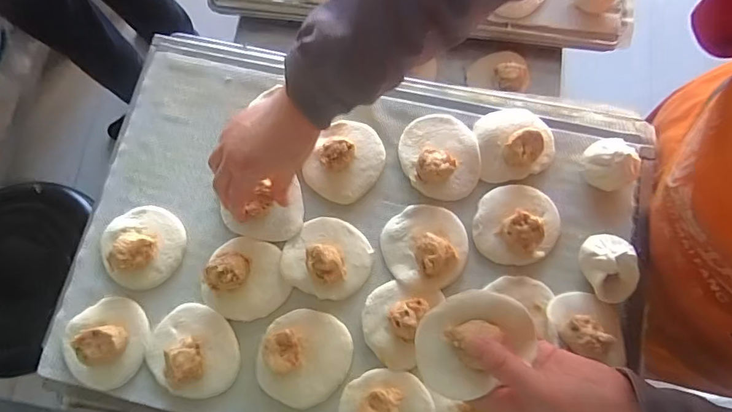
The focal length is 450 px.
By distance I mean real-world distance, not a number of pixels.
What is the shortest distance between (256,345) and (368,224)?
178mm

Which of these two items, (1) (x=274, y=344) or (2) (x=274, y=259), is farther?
(2) (x=274, y=259)

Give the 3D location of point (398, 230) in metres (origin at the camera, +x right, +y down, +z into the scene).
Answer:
(0.036, 0.027, 0.493)

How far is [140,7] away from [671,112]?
4.464 ft

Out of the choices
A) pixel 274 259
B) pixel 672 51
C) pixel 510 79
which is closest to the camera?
pixel 274 259

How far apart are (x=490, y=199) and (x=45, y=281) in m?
0.71

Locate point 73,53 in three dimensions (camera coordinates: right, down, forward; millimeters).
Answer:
(-735, -382, 1124)

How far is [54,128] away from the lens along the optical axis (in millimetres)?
1485

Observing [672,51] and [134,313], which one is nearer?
[134,313]

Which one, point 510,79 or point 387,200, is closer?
point 387,200

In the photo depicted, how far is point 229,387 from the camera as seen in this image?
0.46m

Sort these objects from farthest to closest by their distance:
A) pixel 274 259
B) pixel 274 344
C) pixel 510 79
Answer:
pixel 510 79, pixel 274 259, pixel 274 344

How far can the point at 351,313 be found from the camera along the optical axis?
0.48 m

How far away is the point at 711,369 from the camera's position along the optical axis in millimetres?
530

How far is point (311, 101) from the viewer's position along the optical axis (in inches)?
15.53

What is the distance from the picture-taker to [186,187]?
0.52 meters

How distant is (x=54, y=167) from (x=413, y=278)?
1.46 meters

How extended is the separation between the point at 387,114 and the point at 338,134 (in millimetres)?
64

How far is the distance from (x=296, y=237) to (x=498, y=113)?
27.3cm

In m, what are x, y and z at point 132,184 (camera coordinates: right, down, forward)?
(-0.271, -0.025, 0.520)

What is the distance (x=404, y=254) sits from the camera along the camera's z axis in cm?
48.7

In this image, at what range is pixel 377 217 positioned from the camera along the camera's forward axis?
50.8 cm

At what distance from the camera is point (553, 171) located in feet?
1.67
